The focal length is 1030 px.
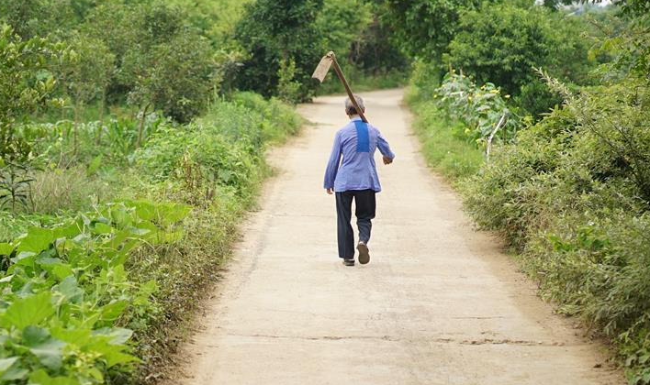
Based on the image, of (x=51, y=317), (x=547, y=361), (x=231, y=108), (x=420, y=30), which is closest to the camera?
(x=51, y=317)

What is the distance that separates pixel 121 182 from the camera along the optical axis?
16.4 meters

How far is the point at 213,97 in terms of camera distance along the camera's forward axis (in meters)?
27.8

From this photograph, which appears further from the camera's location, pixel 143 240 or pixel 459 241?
pixel 459 241

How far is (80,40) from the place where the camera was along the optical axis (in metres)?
21.6

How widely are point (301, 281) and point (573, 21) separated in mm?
22552

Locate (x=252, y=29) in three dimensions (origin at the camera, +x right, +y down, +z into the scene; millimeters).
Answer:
(-2452, -5545, 35283)

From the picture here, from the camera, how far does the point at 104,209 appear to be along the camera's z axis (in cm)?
1013

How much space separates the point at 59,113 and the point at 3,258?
20.7 m

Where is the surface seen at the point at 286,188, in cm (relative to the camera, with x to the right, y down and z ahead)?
(-62, -7, 1671)

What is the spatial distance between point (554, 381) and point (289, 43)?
28519mm

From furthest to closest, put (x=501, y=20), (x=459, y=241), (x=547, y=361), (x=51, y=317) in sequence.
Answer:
1. (x=501, y=20)
2. (x=459, y=241)
3. (x=547, y=361)
4. (x=51, y=317)

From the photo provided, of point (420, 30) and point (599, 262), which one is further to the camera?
point (420, 30)

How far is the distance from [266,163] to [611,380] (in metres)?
12.3

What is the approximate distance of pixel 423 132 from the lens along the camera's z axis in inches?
1012

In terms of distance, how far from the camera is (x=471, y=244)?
40.2 feet

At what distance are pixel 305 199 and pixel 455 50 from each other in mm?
13534

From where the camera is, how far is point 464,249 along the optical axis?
11895 millimetres

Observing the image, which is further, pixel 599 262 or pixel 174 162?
pixel 174 162

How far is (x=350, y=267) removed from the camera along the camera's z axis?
10.7 m

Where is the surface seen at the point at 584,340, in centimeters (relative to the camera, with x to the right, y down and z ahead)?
(203, 116, 805)

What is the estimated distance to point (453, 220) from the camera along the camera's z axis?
13945 millimetres

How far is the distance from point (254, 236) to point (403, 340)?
15.6 ft
